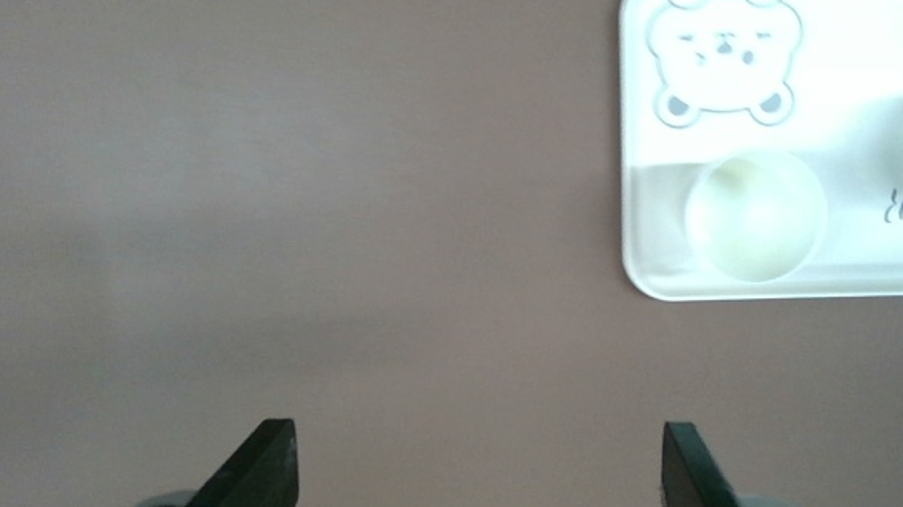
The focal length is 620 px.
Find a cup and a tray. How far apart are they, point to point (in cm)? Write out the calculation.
Cup: pixel (757, 204), depth ~ 42.4 cm
Tray: pixel (854, 52), depth ~ 41.1 cm
Offset across the image ~ 11.8 cm
Depth offset = 42.4 - 41.1 = 1.3 cm
Straight-line distance = sqrt(offset across the image**2 + depth offset**2) = sqrt(11.8**2 + 1.3**2) = 11.9 cm
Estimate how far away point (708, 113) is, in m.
0.419
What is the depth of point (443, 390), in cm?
45.0
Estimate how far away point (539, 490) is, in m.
0.455
